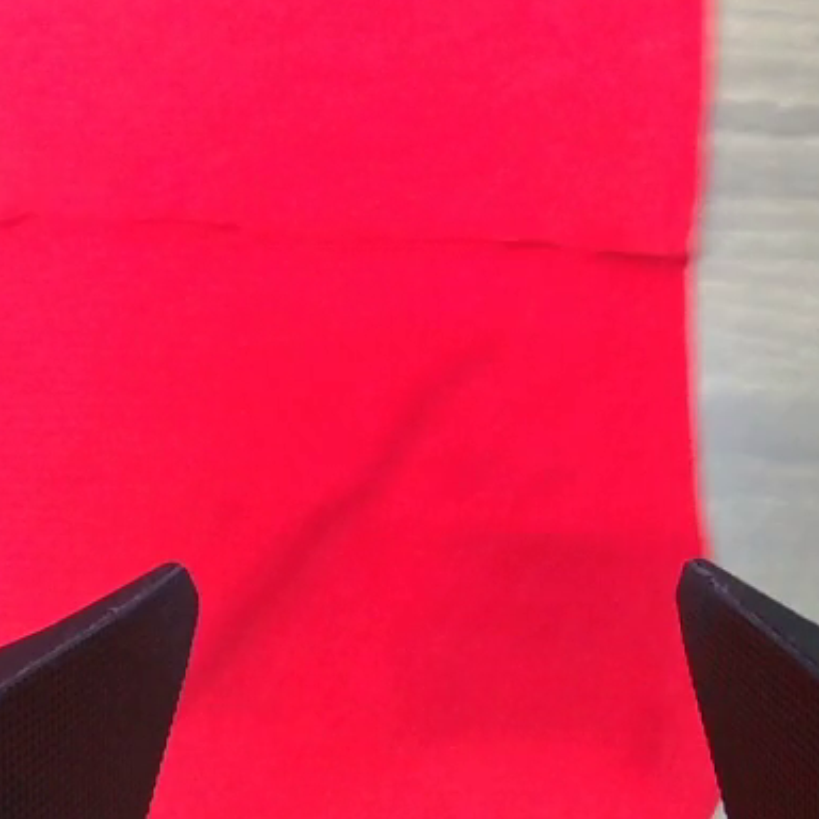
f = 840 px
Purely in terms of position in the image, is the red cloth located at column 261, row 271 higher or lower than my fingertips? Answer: Higher
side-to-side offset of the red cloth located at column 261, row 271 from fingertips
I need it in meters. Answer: Left: 0.054 meters
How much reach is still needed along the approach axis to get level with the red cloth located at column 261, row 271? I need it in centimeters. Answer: 12.6 centimeters
